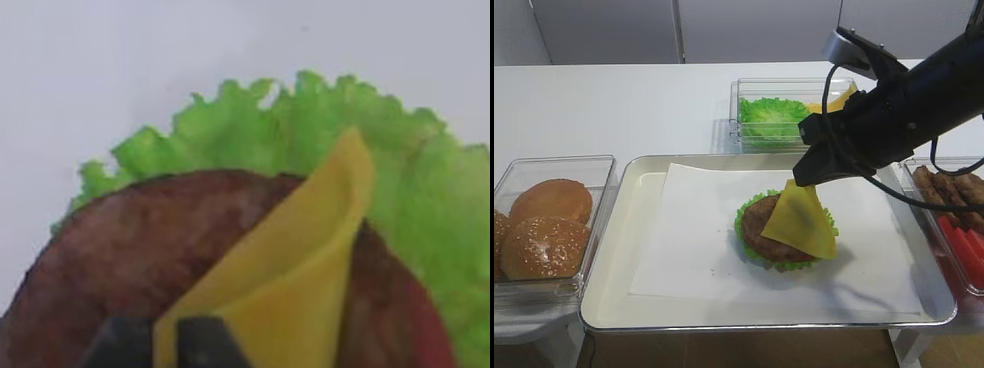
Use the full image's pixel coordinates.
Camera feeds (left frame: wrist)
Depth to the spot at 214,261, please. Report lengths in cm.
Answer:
17.4 centimeters
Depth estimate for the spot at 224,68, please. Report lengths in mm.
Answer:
225 millimeters
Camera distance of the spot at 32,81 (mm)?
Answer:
248 millimeters
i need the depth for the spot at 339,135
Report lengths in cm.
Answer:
18.5 centimeters
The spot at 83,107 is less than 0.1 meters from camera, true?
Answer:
No
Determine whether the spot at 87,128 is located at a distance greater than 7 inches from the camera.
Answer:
Yes
